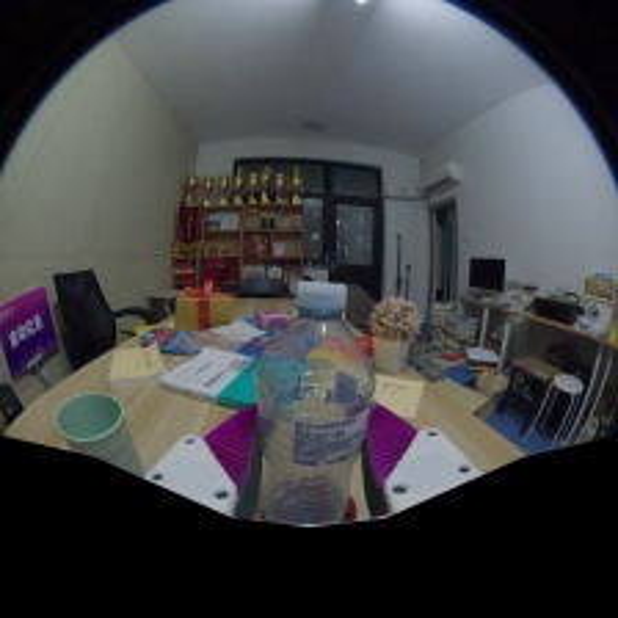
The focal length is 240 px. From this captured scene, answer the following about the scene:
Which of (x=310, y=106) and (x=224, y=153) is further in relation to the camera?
(x=224, y=153)

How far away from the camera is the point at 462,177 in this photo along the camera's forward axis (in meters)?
2.340

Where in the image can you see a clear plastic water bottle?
[313, 401]

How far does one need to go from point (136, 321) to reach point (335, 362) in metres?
2.726

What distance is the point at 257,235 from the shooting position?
10.276 ft

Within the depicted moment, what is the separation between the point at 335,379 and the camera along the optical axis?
101 mm

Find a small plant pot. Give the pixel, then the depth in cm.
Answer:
[393,332], 50.4 cm

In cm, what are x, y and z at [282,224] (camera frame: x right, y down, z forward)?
(-38.3, -114.2, 318.1)

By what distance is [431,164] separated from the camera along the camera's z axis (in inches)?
118.36

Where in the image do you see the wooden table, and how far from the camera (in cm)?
[166, 409], 31.6 cm

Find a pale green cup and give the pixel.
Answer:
(92, 423)

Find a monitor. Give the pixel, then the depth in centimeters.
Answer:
(492, 277), 197.3 centimeters

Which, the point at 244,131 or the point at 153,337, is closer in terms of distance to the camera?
the point at 153,337

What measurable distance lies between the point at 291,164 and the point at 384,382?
3637mm

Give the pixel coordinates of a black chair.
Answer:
(84, 313)

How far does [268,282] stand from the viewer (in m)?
2.372

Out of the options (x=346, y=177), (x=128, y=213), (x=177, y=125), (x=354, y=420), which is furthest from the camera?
(x=346, y=177)

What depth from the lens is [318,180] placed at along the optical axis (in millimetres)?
3317

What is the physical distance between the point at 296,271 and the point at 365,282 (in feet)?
3.689

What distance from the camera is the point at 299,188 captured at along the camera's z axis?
3.078 metres

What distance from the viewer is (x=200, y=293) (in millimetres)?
787

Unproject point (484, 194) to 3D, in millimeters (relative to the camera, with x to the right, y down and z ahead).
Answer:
(2014, -1313, 1990)

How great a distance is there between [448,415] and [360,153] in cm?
403.8
